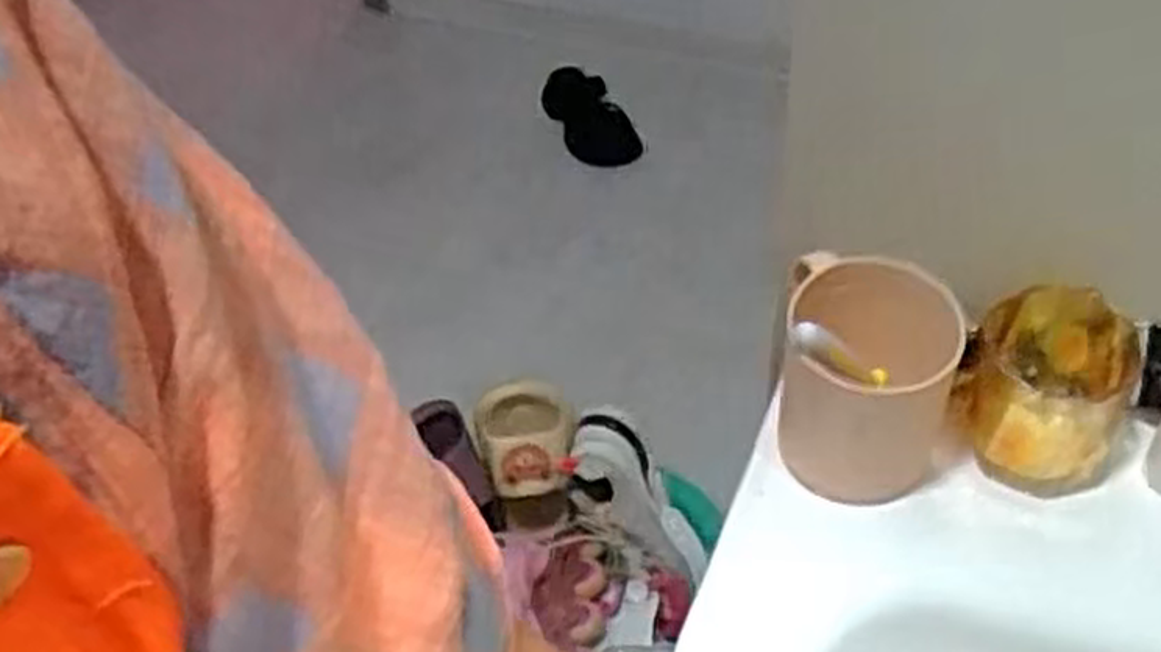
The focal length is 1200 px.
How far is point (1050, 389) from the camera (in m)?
0.605
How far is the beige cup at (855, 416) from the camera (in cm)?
62.4
